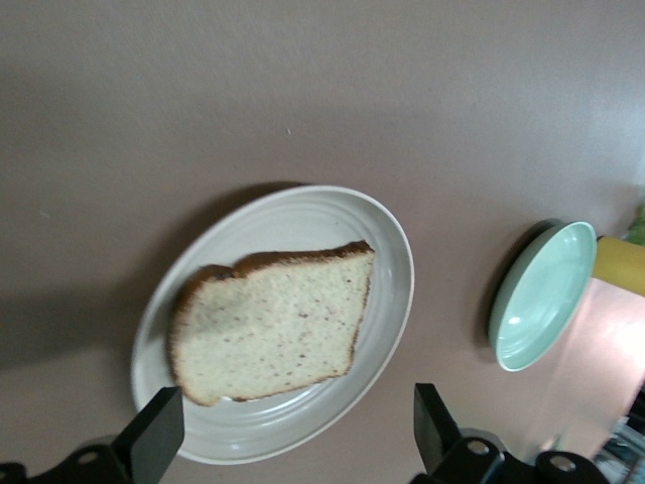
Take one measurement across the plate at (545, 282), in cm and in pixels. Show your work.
Physical span ≈ 18.9 cm
Edges: (500, 363), (581, 222)
Apparent span = √((581 − 500)² + (363 − 222)²) = 163 px
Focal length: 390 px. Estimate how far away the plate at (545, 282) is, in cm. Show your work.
Distance from the camera = focal length × physical span ÷ apparent span = 390 × 18.9 ÷ 163 = 45.2 cm
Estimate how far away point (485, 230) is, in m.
0.382
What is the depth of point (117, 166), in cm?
18.2
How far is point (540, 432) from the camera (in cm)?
76.7
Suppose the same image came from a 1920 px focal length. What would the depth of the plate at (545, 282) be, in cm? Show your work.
Distance from the camera = focal length × physical span ÷ apparent span = 1920 × 18.9 ÷ 163 = 222.6 cm
